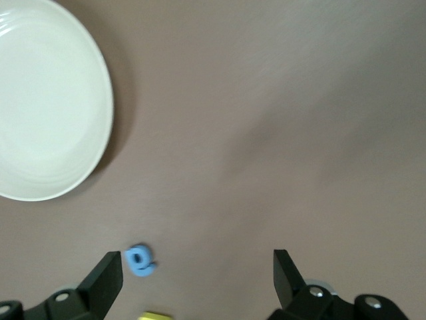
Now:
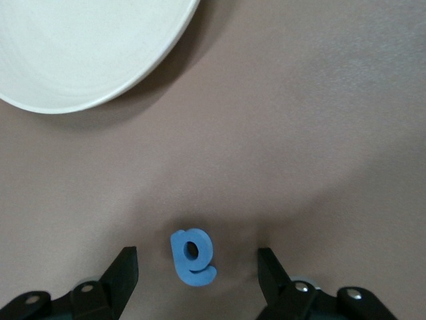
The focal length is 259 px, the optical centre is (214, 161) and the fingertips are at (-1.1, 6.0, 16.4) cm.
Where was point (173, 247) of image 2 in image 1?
[126, 258]
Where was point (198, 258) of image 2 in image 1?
[142, 261]
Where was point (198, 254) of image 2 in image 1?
[142, 259]
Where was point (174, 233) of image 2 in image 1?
[126, 250]
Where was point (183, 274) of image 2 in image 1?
[135, 271]
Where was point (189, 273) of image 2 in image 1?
[138, 270]
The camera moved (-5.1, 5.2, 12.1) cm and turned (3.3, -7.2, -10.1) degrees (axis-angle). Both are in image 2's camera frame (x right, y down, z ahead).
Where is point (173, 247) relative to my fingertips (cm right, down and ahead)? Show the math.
In image 1: (126, 258)
Lens distortion: small
Without the rotation = (126, 258) rotated by (-3.3, 7.2, 10.1) degrees = (143, 257)
Shift in x = 143 - 173 = -30 px
Pixels from centre = 143 - 214 = -71 px
Depth = (focal length × move right - pixels from centre × move ahead) / shift = (259 × (-5.1) - (-71) × 12.1) / (-30) = (-1320.9 - (-859.1)) / (-30) = -461.8 / (-30) = 15.4 cm
Right of the camera = (x - centre x) × depth / focal length = (173 - 214) × 15.4 / 259 = -2.4 cm
Down from the camera = (y - centre y) × depth / focal length = (247 - 161) × 15.4 / 259 = 5.1 cm
From the fingertips = (right, down, depth) - fingertips = (-2.4, 5.1, 15.4) - (-1.1, 6.0, 16.4) = (-1.3, -0.9, -1.0) cm
Between the fingers? yes
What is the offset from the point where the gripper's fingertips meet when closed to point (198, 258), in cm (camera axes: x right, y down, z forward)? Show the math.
In image 1: (142, 261)
Lens distortion: small
Without the rotation = (142, 261) rotated by (-3.3, 7.2, 10.1) degrees = (157, 264)
Shift in x = 157 - 198 = -41 px
Pixels from centre = 157 - 214 = -57 px
Depth = (focal length × move right - pixels from centre × move ahead) / shift = (259 × (-5.1) - (-57) × 12.1) / (-41) = (-1320.9 - (-689.7)) / (-41) = -631.2 / (-41) = 15.4 cm
Right of the camera = (x - centre x) × depth / focal length = (198 - 214) × 15.4 / 259 = -1.0 cm
Down from the camera = (y - centre y) × depth / focal length = (258 - 161) × 15.4 / 259 = 5.8 cm
From the fingertips = (right, down, depth) - fingertips = (-1.0, 5.8, 15.4) - (-1.1, 6.0, 16.4) = (0.1, -0.2, -1.0) cm
Between the fingers? yes
